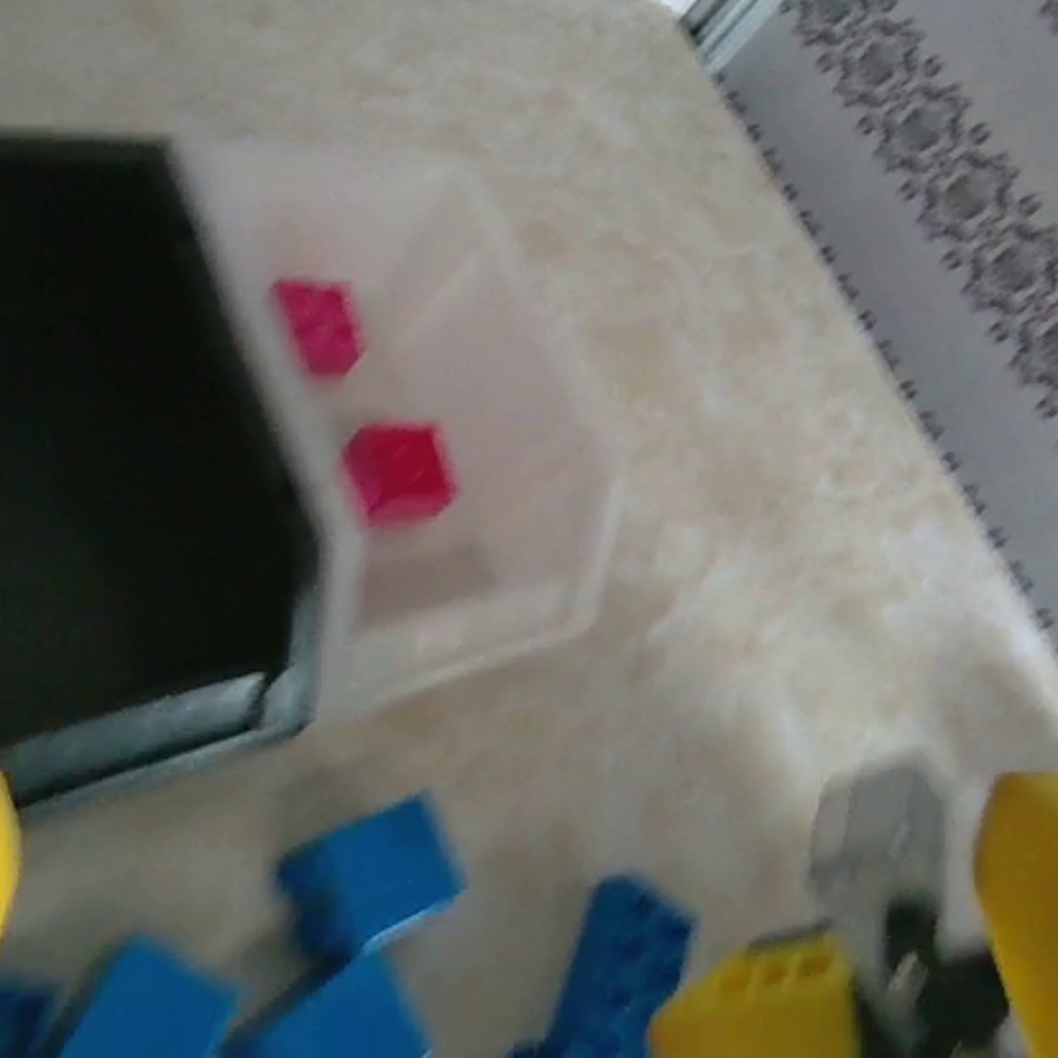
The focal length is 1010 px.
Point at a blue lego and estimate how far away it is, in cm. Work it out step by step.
Location: (364, 880)
Endpoints: (295, 915), (446, 851)
Span in the image = √((446 - 295)² + (915 - 851)²) = 164 px
Physical span ≈ 4.6 cm
Depth = focal length × physical span / span in the image = 1010 × 4.6 / 164 = 28.3 cm
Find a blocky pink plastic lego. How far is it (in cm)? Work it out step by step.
Location: (397, 468)
Endpoints: (383, 423), (415, 523)
Span in the image = √((415 - 383)² + (523 - 423)²) = 105 px
Physical span ≈ 3.9 cm
Depth = focal length × physical span / span in the image = 1010 × 3.9 / 105 = 37.5 cm
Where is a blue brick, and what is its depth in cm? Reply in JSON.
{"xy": [359, 1018], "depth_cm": 26.1}
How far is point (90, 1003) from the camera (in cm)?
23.2
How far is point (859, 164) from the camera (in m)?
0.730
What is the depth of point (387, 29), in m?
0.540
